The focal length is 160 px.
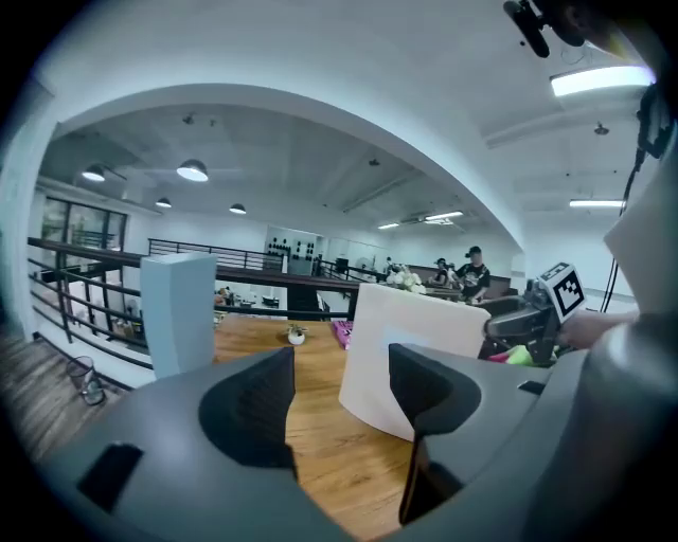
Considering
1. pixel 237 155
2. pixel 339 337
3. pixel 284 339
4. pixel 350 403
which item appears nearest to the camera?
pixel 350 403

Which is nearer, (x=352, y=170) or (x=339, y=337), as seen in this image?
(x=339, y=337)

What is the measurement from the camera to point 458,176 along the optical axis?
1279 millimetres

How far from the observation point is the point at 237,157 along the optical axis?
3.230 meters

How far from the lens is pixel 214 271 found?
0.372 meters

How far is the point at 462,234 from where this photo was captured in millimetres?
4586

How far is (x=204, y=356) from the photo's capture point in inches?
12.23

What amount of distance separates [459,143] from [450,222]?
331.4 centimetres

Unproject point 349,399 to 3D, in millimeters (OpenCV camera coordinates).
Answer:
(21, 312, 324)

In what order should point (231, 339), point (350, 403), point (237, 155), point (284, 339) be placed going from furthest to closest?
1. point (237, 155)
2. point (284, 339)
3. point (231, 339)
4. point (350, 403)

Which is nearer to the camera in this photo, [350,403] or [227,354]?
[350,403]

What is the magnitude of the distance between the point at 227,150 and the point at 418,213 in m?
6.151

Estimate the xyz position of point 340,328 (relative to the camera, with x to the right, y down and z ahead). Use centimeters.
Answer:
(0.0, 28.6, 75.5)

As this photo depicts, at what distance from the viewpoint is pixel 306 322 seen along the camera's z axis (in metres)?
0.832

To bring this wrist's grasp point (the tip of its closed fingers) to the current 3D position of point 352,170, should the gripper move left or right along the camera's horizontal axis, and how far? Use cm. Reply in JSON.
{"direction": "right", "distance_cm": 29.3}

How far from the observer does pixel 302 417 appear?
0.931 feet

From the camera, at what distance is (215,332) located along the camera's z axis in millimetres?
519

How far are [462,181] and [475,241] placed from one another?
4.216m

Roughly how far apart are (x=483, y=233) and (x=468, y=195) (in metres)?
3.955

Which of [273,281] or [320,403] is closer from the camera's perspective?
[320,403]

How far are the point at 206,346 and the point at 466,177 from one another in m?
2.363

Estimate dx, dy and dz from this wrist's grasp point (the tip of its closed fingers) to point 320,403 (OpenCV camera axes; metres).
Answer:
(-0.059, 0.287, 0.226)

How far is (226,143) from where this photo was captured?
2618 millimetres

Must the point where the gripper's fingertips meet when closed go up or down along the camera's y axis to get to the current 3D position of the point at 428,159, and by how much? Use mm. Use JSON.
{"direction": "up", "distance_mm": 1013}

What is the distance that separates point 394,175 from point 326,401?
4.414 metres

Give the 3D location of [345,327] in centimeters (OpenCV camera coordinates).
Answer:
(2.7, 29.0, 77.9)

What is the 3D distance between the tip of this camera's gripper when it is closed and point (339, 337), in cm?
64.5
